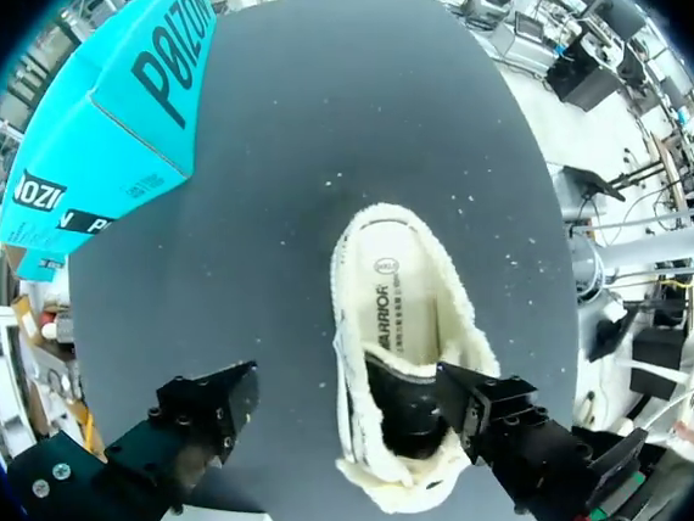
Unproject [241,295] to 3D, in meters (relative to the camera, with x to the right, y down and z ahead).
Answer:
(-0.091, 0.029, 0.208)

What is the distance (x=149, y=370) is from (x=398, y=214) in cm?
28.3

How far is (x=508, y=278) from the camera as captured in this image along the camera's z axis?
218 millimetres

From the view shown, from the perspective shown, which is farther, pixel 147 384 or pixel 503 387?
pixel 147 384

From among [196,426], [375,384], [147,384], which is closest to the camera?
[196,426]

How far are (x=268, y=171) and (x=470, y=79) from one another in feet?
0.95

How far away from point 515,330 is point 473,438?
194mm

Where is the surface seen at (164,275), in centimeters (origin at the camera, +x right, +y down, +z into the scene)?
(-17.9, 1.2, 20.8)

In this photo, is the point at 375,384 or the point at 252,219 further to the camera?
the point at 252,219

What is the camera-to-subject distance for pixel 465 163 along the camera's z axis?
0.763 ft

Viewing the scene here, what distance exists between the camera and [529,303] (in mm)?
216

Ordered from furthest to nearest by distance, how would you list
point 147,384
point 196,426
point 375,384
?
1. point 147,384
2. point 375,384
3. point 196,426

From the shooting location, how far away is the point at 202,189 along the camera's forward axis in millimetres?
220

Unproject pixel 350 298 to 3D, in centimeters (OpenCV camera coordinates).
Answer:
(0.2, 2.2, 14.6)

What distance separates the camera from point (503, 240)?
223 millimetres

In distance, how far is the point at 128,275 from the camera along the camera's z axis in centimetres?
20.5

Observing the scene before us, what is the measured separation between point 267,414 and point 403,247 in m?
0.18

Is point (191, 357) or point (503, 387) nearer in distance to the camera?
point (503, 387)

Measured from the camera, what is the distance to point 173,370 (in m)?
0.20

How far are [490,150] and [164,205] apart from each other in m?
0.35

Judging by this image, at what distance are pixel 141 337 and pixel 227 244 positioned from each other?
0.471 feet

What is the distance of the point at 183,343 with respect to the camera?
20.0 cm

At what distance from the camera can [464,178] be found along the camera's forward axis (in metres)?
0.23
